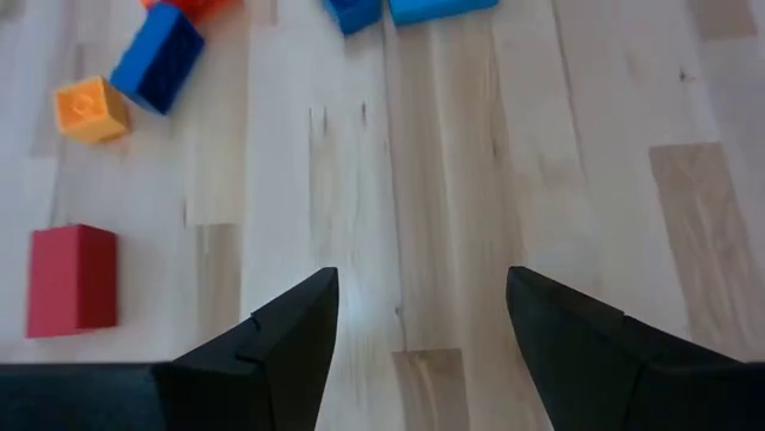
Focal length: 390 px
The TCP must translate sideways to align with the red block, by 0.186 m left.
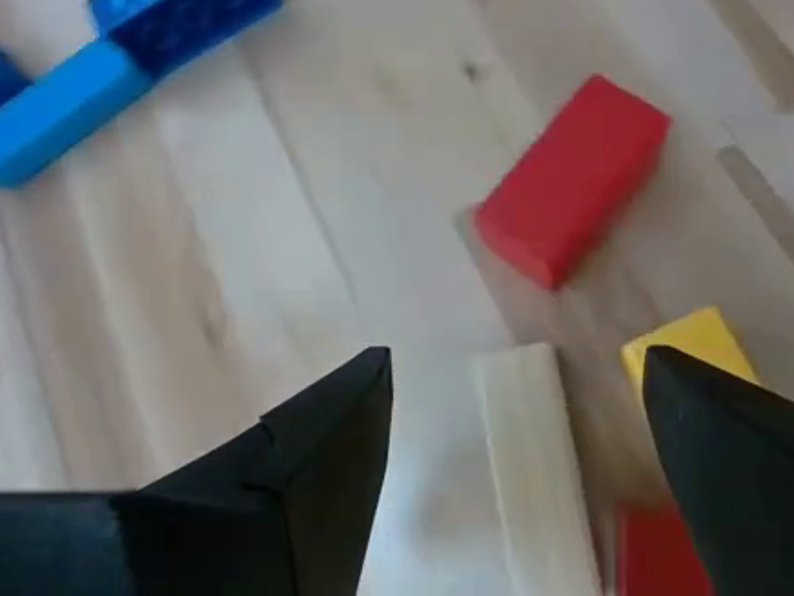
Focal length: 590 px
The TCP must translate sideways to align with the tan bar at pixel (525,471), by 0.009 m right.
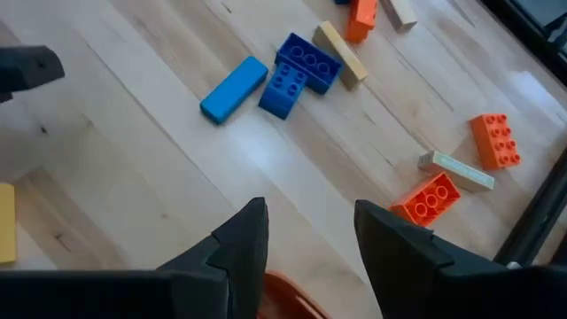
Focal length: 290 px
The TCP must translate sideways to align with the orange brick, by 0.127 m right.
